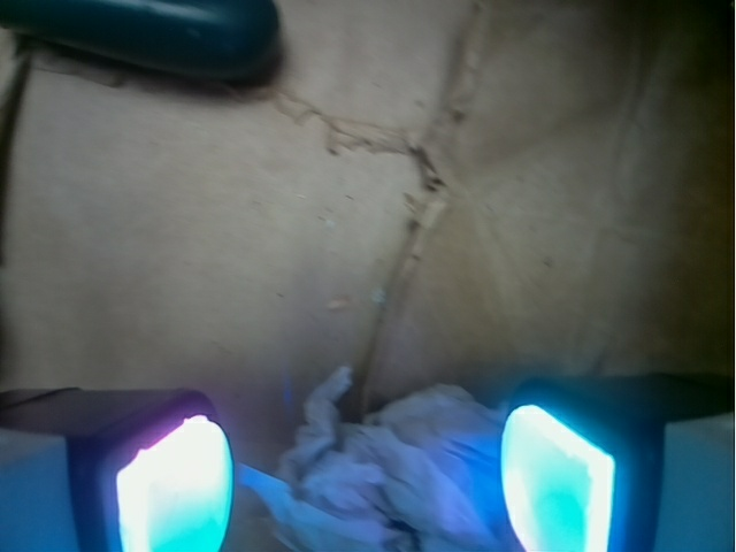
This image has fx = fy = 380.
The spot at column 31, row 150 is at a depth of 8.3 centimetres.
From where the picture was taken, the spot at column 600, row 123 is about 9.3 centimetres away.
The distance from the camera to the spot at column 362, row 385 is 10.4 centimetres.
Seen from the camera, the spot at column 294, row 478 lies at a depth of 9.7 centimetres.
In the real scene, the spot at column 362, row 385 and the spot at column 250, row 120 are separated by 7.4 centimetres, point to point.
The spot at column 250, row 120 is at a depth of 9.0 centimetres.
